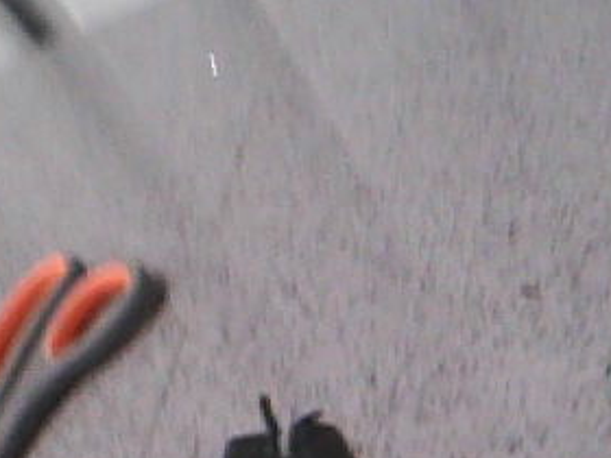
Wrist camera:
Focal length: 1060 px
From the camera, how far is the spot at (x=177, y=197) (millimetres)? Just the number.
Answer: 443
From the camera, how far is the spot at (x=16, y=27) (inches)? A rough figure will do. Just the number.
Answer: 28
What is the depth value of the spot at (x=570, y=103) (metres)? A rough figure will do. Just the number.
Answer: 0.35
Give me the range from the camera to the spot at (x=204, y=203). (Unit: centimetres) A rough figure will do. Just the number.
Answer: 43
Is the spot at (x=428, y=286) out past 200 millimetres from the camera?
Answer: yep
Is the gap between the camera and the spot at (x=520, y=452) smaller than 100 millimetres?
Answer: nope
